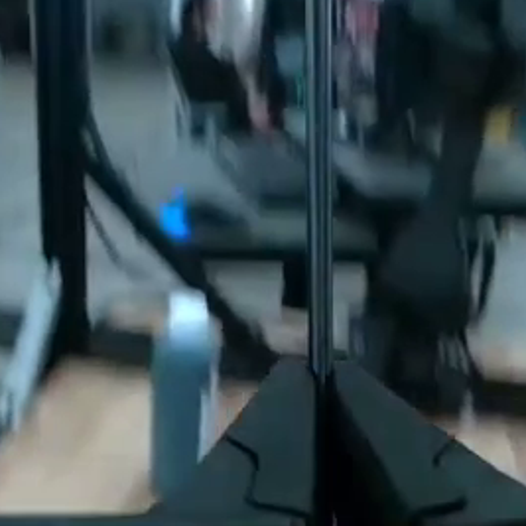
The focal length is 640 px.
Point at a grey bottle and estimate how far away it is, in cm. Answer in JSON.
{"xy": [186, 345], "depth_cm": 44.9}
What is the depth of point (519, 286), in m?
3.341
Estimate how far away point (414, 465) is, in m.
0.069
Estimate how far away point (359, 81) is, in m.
0.293
